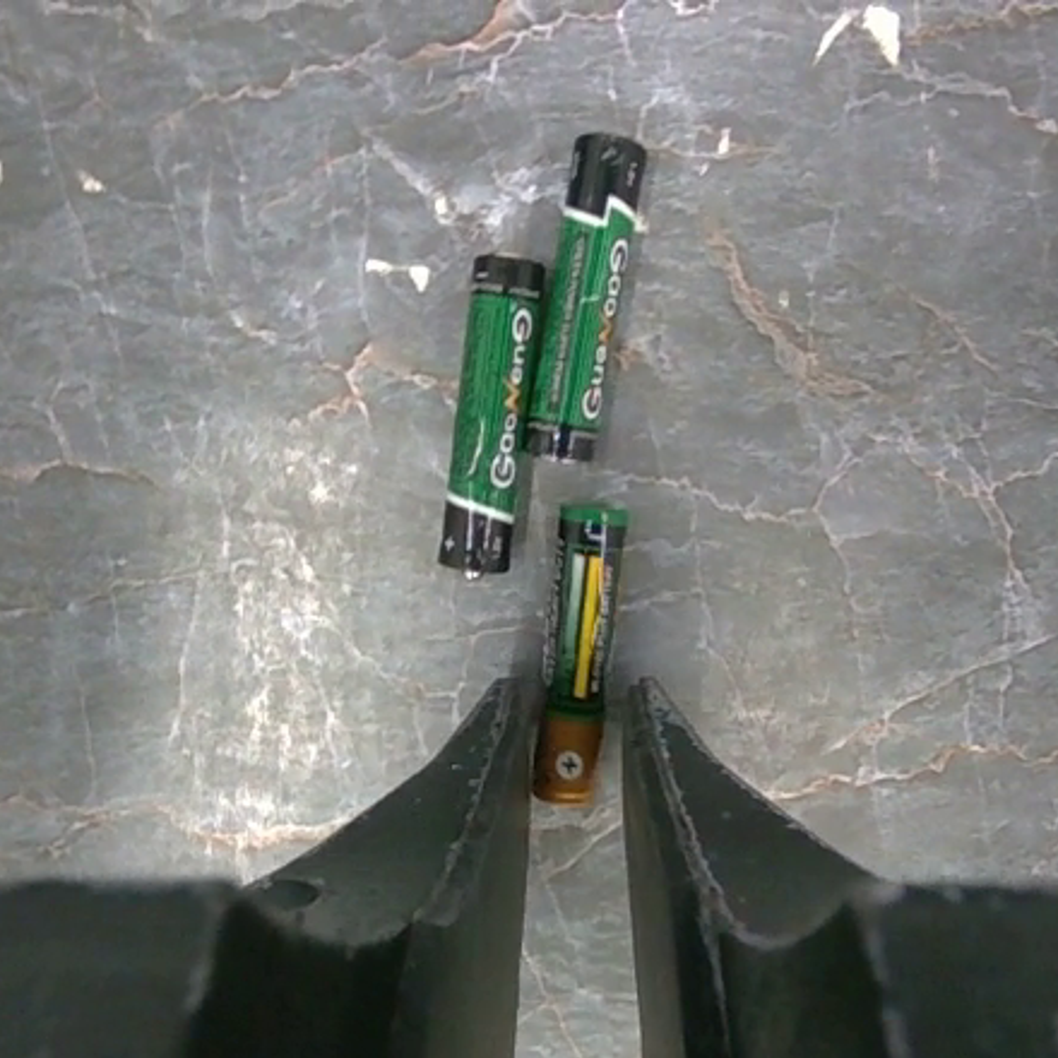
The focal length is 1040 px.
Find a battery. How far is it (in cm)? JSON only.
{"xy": [604, 191], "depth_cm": 13.5}
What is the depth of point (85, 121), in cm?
14.2
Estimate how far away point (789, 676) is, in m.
0.154
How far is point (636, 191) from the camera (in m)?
0.138
